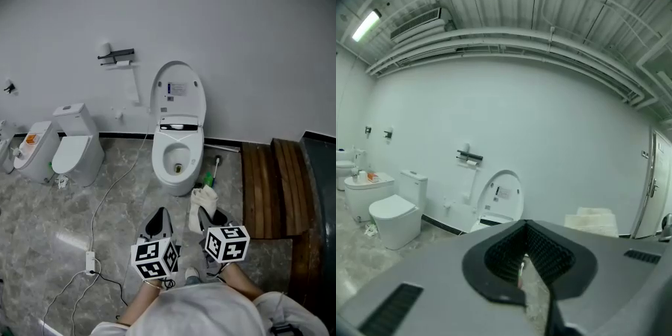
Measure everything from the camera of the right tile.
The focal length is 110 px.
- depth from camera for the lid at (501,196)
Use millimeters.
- 1081 mm
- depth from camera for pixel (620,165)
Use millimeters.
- 1035 mm
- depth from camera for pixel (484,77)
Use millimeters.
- 1314 mm
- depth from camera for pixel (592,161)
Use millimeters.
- 1107 mm
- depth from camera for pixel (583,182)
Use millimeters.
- 1123 mm
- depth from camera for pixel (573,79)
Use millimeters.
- 1138 mm
